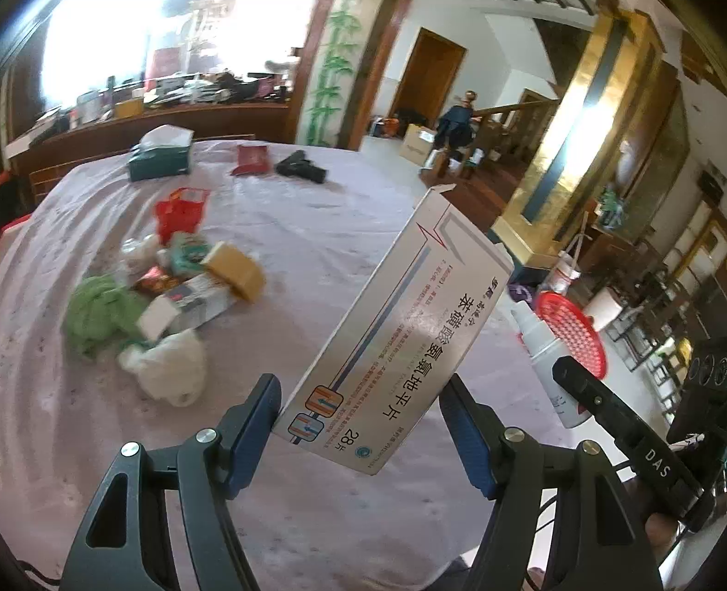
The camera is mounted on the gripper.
the surface at 155,186 z distance from camera - 42cm
the surface at 453,507 z distance from camera - 20cm
the surface at 570,197 z distance from camera - 144cm
the surface at 381,123 z distance from camera - 387cm
the surface at 509,448 z distance from camera - 7cm
the surface at 132,339 z distance from camera - 21cm
